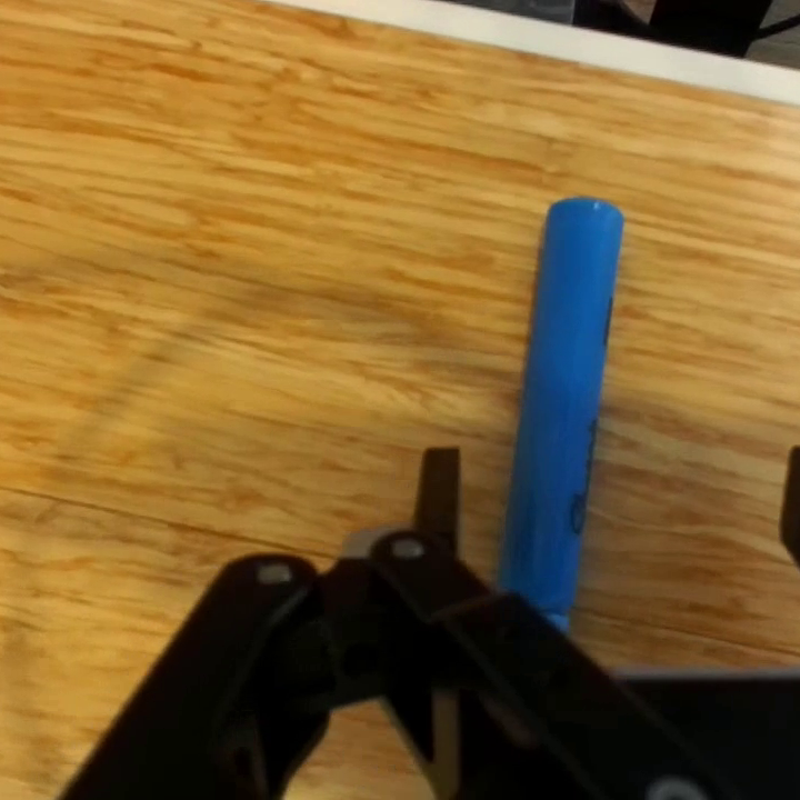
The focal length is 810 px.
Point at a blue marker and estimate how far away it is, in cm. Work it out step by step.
Location: (572, 279)
Endpoints: (521, 406), (597, 416)
Span in pixels = √((597 - 521)² + (416 - 406)²) = 77 px
Actual span ≈ 1.6 cm
Distance from the camera = focal length × actual span / span in pixels = 810 × 1.6 / 77 = 16.8 cm
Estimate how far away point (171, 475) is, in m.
0.187
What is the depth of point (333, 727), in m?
0.176
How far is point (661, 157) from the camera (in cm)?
20.6
